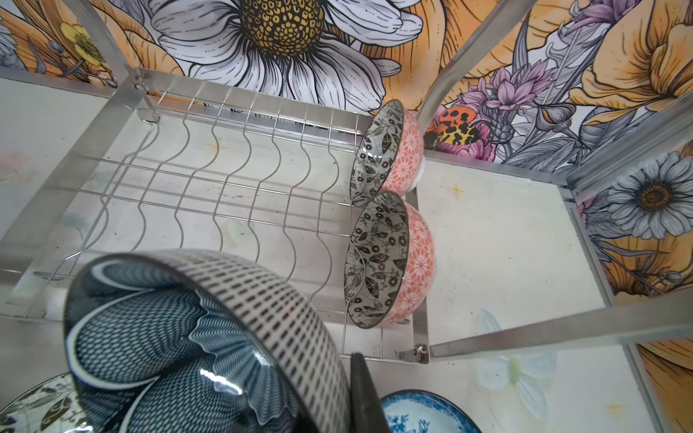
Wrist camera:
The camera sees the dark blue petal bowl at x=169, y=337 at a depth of 0.11 metres.
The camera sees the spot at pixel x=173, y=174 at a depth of 0.30 metres.
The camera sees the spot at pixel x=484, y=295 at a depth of 0.32 metres.
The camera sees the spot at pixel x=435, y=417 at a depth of 0.20 metres.
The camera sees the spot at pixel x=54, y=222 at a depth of 0.23 metres.
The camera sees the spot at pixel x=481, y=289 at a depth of 0.32 metres.
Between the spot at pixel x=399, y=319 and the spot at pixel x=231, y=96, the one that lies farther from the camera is the spot at pixel x=231, y=96.
